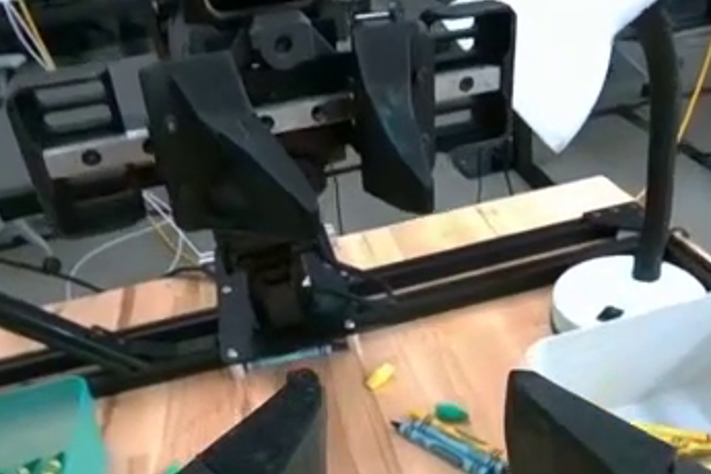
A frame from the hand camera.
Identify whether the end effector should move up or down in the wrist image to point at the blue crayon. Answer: down
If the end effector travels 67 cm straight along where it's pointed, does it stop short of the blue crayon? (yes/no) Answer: no
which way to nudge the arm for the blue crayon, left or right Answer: right
